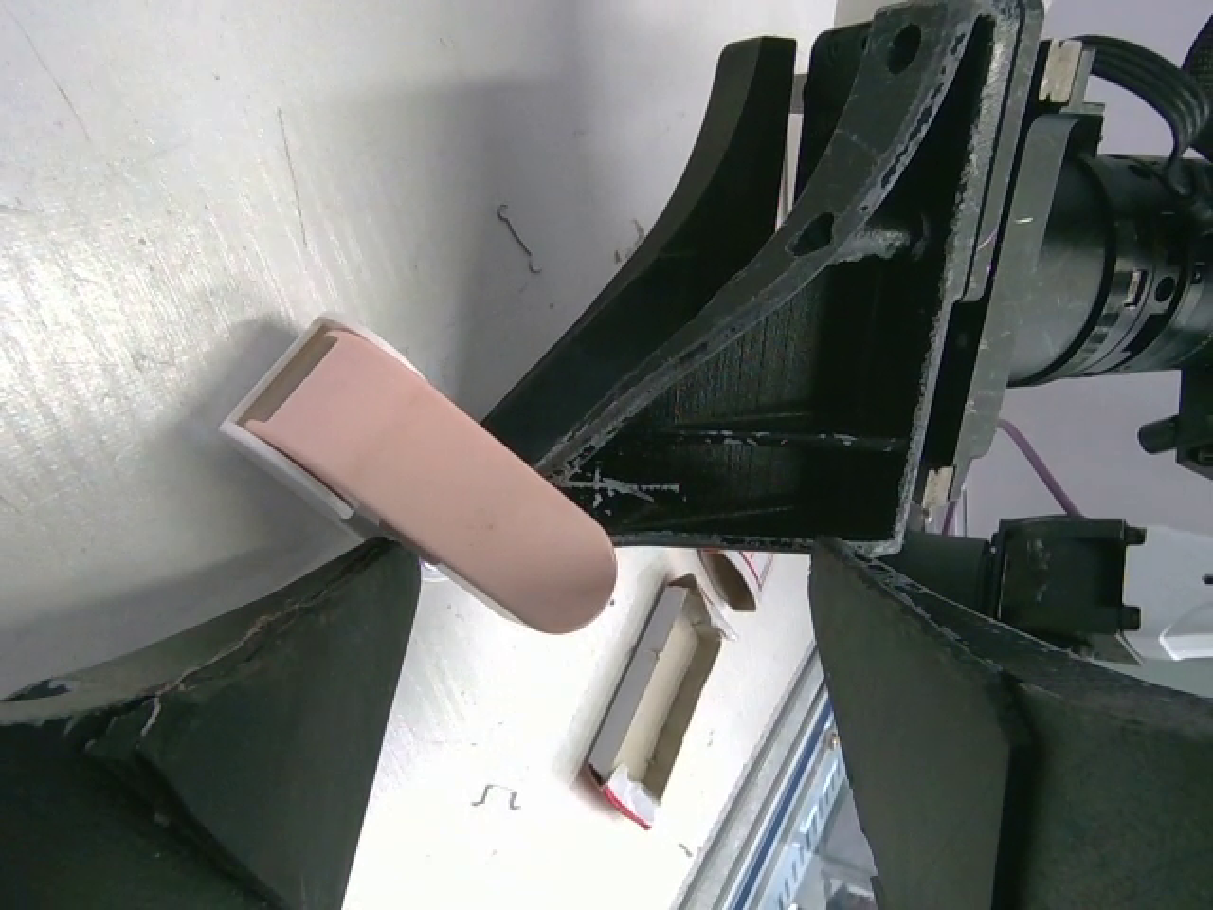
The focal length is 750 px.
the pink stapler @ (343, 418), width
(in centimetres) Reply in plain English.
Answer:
The width across the pink stapler @ (343, 418) works out to 2 cm.
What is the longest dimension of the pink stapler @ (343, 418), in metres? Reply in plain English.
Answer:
Measured along its longest side, the pink stapler @ (343, 418) is about 0.07 m.
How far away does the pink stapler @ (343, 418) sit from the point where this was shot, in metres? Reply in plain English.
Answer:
Measured from the camera, the pink stapler @ (343, 418) is 0.11 m away.
